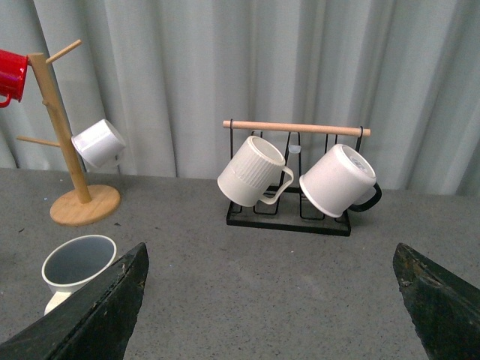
In this image, the depth of the plain white mug at [342, 175] is roughly 44.7 centimeters.
The left/right displacement of the plain white mug at [342, 175] relative to the tool tip is 14.3 centimeters to the right.
The separation between the fingertips and the cup at [257, 164] measures 37.2 centimeters.
